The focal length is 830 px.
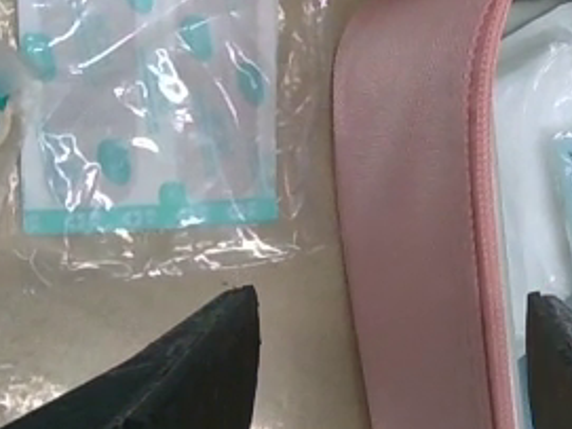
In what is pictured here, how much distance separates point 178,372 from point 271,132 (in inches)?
5.35

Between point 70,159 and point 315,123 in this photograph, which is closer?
point 70,159

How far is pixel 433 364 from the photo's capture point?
0.203 metres

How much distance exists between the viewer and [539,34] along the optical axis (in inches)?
9.76

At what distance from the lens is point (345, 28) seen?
242 mm

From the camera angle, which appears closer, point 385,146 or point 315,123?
point 385,146

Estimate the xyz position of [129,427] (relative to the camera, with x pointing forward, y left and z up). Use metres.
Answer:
(0.091, 0.016, -0.022)

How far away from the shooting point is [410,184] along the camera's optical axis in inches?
7.80

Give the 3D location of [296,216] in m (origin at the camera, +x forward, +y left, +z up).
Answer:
(0.243, -0.004, 0.000)

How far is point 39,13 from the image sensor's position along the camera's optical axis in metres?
0.210

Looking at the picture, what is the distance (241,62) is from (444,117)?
0.235 ft

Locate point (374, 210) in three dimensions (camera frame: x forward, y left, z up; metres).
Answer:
(0.220, -0.024, 0.001)

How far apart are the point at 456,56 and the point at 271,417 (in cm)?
12.5

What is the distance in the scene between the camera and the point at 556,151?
0.753 ft

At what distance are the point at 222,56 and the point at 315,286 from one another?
2.83 inches

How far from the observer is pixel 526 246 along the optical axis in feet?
0.763

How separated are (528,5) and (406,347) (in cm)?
11.9

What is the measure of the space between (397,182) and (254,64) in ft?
0.183

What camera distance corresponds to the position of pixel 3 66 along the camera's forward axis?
0.657ft

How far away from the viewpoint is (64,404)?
0.325ft

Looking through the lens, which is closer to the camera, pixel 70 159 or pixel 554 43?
pixel 70 159
